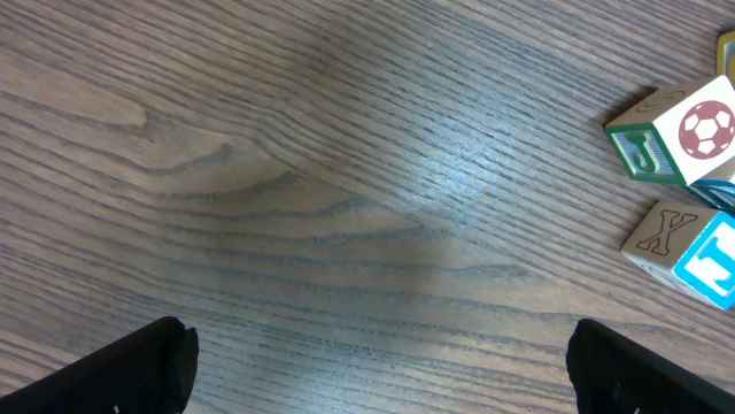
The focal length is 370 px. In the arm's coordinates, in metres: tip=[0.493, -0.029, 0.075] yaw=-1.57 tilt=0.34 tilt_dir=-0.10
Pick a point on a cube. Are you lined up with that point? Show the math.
Cube: at (672, 136)
Going straight down, the gripper lands at: (361, 261)
Error right in the image ≈ 0.114 m
Error up in the image ≈ 0.056 m
Image right, in the arm's axes = (cos(yaw), sin(yaw)) = (cos(-1.57), sin(-1.57)) = (0.001, -1.000)
Image up, in the arm's axes = (-sin(yaw), cos(yaw)) = (1.000, 0.001)
Move = error right · image right + error up · image up = 0.114 · (0.001, -1.000) + 0.056 · (1.000, 0.001) = (0.056, -0.114) m
New position = tip + move = (0.493, -0.029) + (0.056, -0.114) = (0.549, -0.143) m
Distance to move = √(0.056² + (-0.114)²) = 0.127 m
Lined up (within 0.02 m)? 0.127 ≥ 0.02, so no
